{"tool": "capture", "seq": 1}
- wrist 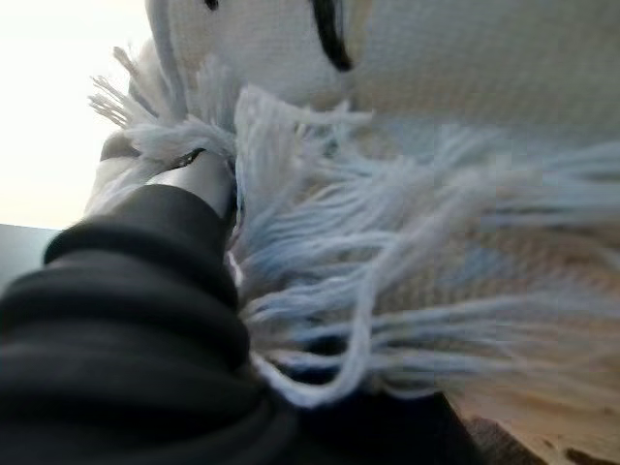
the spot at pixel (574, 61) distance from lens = 0.052 metres
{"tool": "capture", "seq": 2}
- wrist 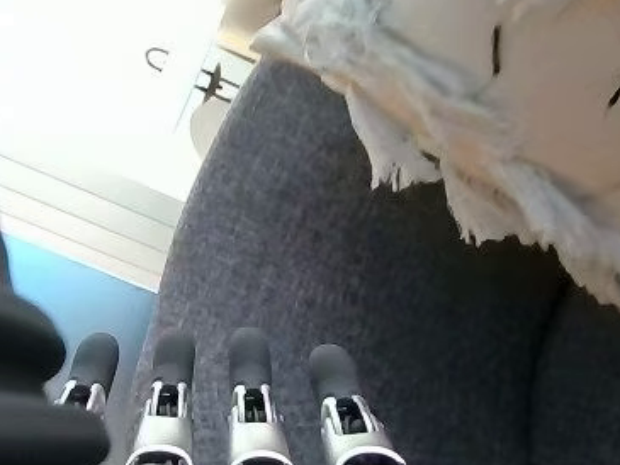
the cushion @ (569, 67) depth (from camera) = 0.284 metres
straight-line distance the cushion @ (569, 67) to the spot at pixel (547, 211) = 0.085 metres
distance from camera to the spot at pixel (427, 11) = 0.309 metres
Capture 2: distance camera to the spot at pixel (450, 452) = 0.420 metres
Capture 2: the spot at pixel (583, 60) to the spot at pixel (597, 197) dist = 0.082 metres
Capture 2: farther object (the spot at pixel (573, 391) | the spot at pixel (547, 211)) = The spot at pixel (573, 391)
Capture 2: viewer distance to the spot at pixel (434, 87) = 0.321 metres
